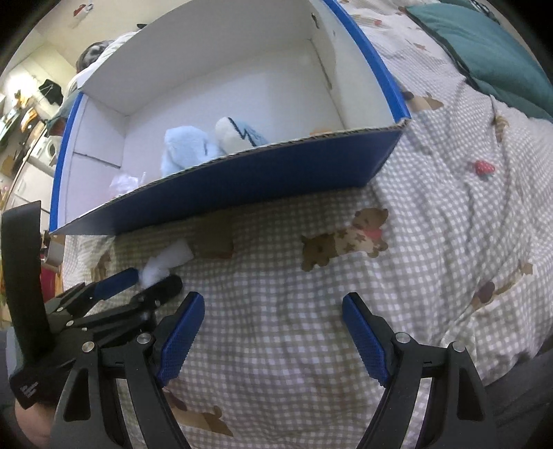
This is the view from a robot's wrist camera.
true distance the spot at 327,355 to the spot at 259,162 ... 4.6 inches
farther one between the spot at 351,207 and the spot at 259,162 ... The spot at 351,207
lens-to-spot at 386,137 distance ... 2.9 inches
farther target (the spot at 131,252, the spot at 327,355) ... The spot at 131,252
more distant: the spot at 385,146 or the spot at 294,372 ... The spot at 294,372
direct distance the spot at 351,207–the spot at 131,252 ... 9.8 inches
